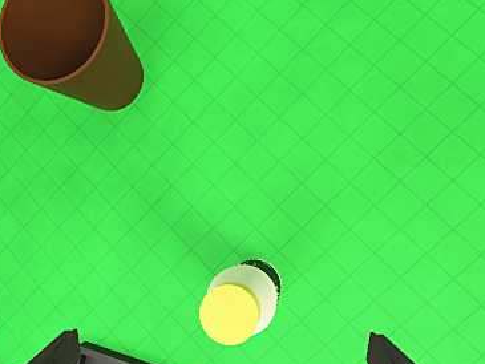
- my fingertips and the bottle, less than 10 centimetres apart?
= yes
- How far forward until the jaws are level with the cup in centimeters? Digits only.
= 25.0
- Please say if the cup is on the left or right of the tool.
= left
